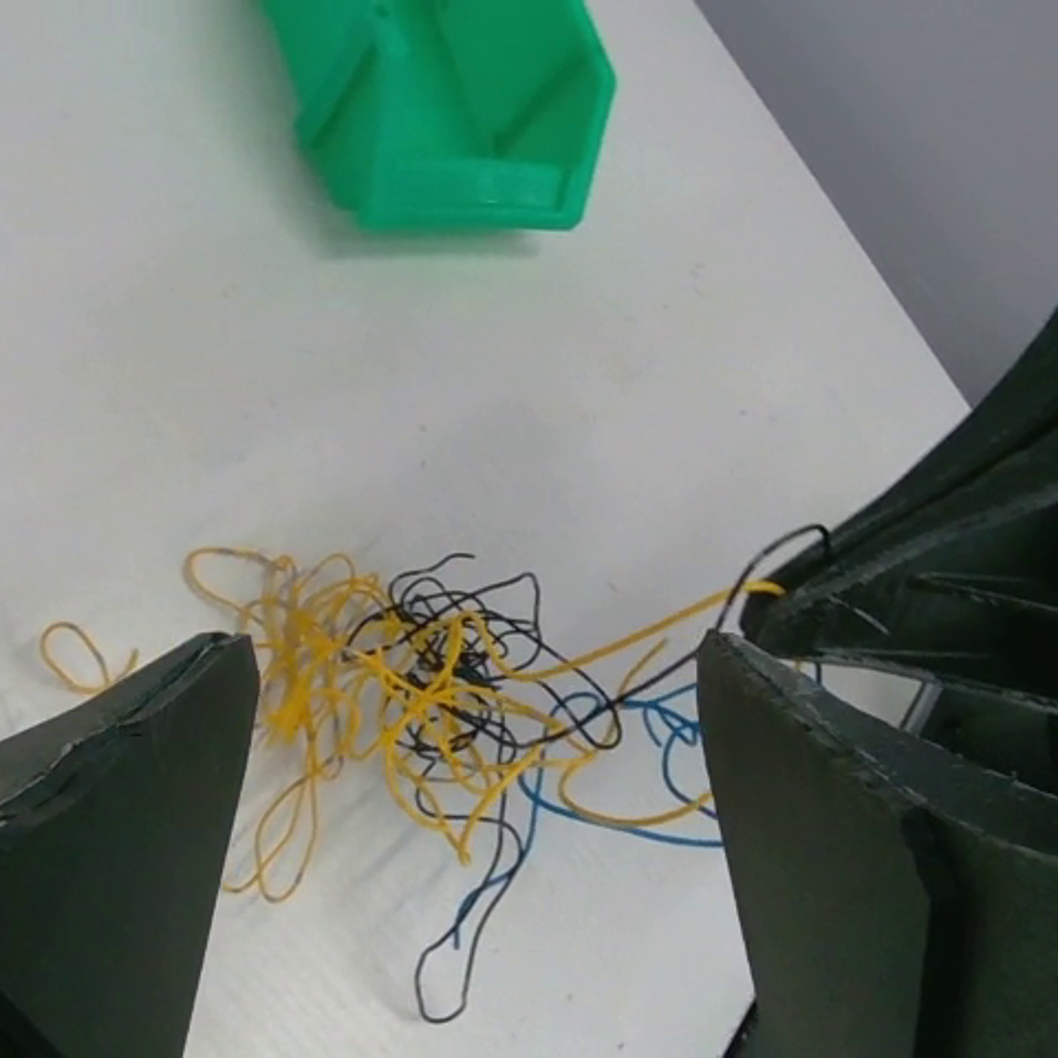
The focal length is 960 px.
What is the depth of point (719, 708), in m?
0.134
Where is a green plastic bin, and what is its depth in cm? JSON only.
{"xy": [452, 89], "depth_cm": 47.5}
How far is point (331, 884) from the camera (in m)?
0.317
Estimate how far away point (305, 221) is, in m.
0.401
